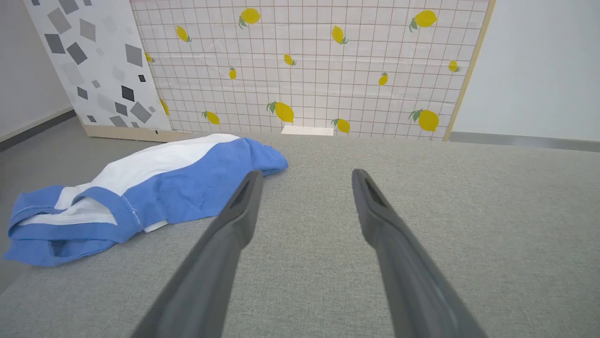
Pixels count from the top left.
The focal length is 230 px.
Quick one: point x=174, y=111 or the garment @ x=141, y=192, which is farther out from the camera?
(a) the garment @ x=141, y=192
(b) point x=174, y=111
b
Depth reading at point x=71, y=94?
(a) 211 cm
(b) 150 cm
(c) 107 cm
c
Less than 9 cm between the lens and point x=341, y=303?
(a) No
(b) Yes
a
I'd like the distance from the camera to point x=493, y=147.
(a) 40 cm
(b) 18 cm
a
